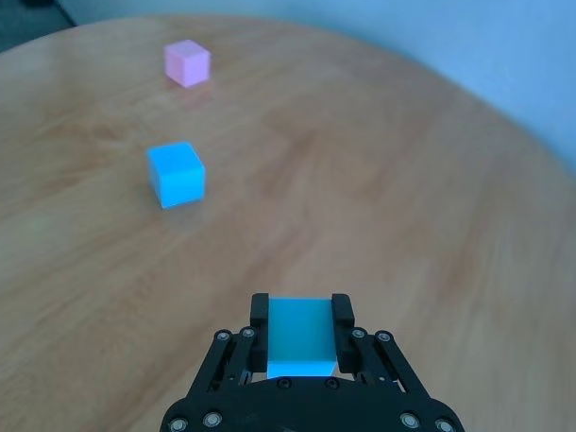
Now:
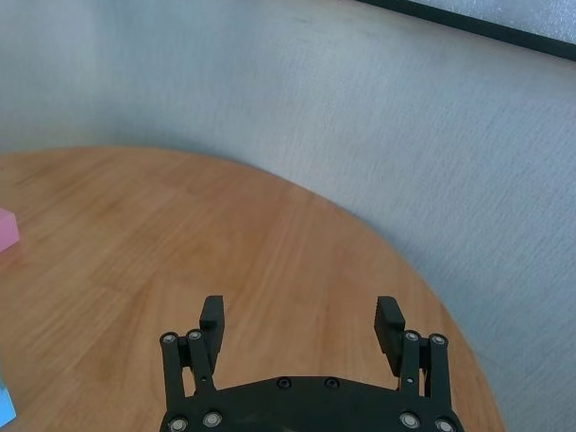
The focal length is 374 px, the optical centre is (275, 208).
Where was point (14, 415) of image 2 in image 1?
[201, 195]
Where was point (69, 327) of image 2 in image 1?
[242, 150]
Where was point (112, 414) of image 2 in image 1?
[272, 220]
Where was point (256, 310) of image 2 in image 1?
[407, 183]
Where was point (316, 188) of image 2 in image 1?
[492, 94]
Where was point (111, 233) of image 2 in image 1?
[281, 90]
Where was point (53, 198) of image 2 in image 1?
[235, 53]
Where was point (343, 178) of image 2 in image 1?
[530, 84]
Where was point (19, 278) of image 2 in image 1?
[207, 106]
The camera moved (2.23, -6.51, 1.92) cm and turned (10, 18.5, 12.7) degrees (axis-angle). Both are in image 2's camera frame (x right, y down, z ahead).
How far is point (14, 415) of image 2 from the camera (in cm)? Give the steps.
In image 1: (201, 195)
Lens distortion: small
Without the rotation = (201, 195) rotated by (-10, -18.5, -12.7) degrees = (67, 297)
Parallax in y = 297 - 415 = -118 px
Pixels from centre = 297 - 208 = 89 px
Depth = (focal length * move down - pixels from centre * move ahead) / parallax = (374 * (-6.51) - 89 * 1.92) / (-118) = (-2434.74 - 170.88) / (-118) = -2605.62 / (-118) = 22.1 cm
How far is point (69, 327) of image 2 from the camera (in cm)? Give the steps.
In image 1: (242, 150)
Lens distortion: small
Without the rotation = (242, 150) rotated by (-10, -18.5, -12.7) degrees = (108, 237)
Parallax in y = 237 - 327 = -90 px
Pixels from centre = 237 - 208 = 29 px
Depth = (focal length * move down - pixels from centre * move ahead) / parallax = (374 * (-6.51) - 29 * 1.92) / (-90) = (-2434.74 - 55.68) / (-90) = -2490.42 / (-90) = 27.7 cm
